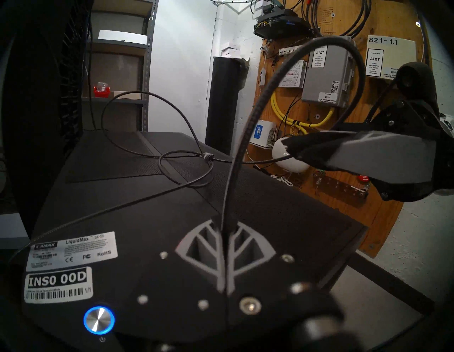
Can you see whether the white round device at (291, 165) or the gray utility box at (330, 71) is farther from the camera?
The white round device is the farther one.
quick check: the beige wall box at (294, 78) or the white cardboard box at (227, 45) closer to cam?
The beige wall box is closer.
